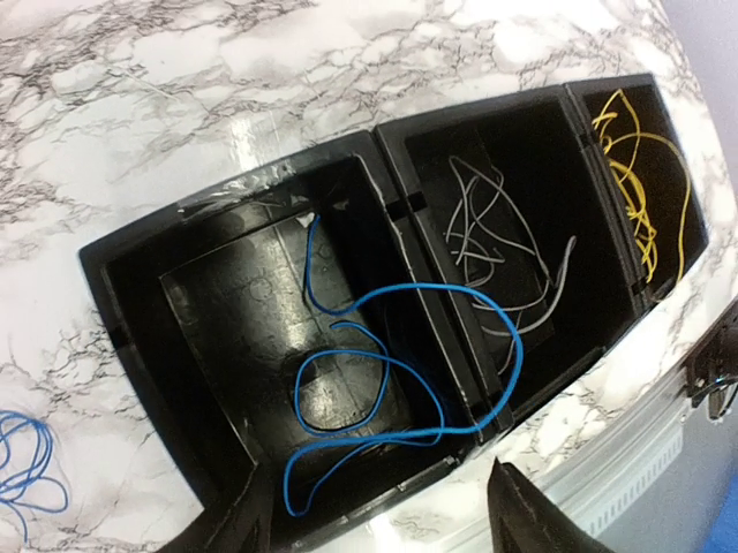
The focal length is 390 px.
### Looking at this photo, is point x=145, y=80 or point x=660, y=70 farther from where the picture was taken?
Point x=660, y=70.

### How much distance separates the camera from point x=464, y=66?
25.0 centimetres.

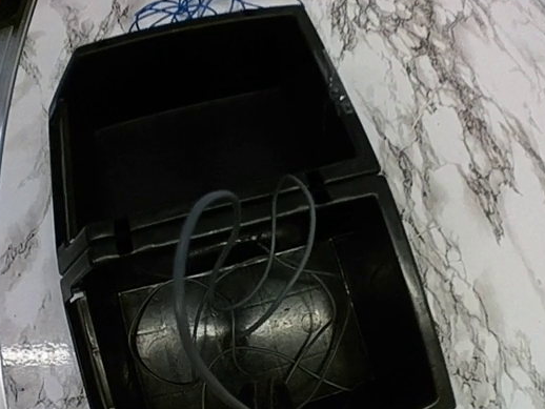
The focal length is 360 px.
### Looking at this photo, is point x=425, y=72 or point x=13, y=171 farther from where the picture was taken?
Point x=425, y=72.

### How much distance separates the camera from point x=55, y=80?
25.8 centimetres.

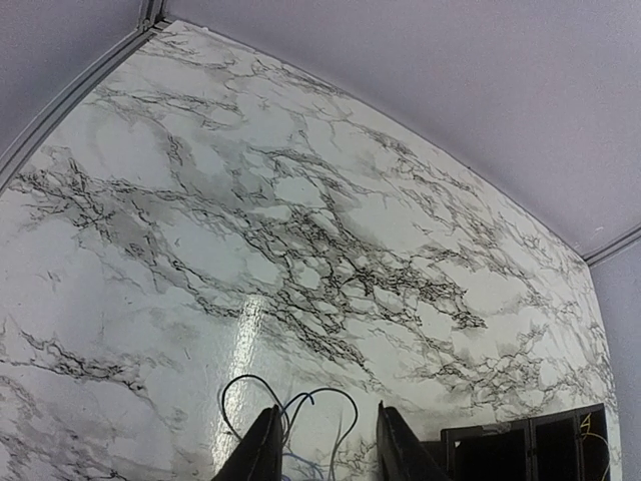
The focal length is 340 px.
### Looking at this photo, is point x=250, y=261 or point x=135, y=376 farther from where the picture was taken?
Point x=250, y=261.

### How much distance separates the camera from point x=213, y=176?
31.1 centimetres.

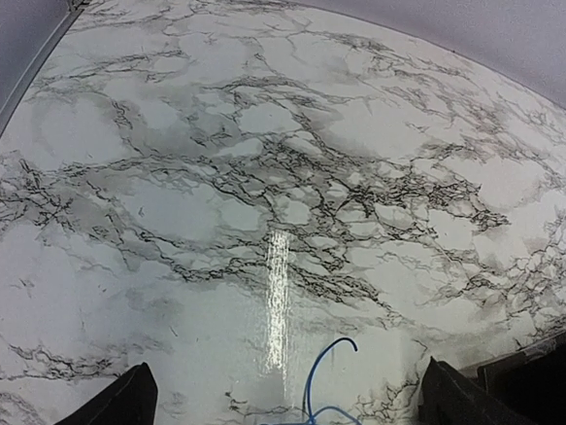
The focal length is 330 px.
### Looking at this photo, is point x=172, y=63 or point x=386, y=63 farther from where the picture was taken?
Point x=386, y=63.

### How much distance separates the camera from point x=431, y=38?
46.3 centimetres.

